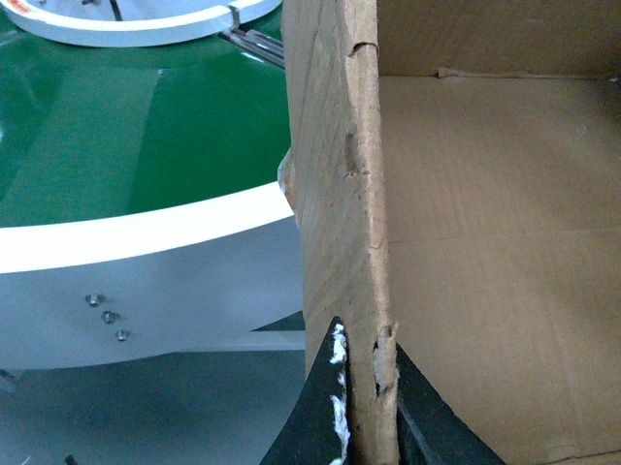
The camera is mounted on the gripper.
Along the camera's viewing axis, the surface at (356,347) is 7.5 cm out.
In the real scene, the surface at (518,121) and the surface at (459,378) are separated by 22.6 cm, point to point.
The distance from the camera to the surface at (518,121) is 33.9 cm.
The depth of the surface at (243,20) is 70.6 cm.
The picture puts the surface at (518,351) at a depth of 26.1 cm.
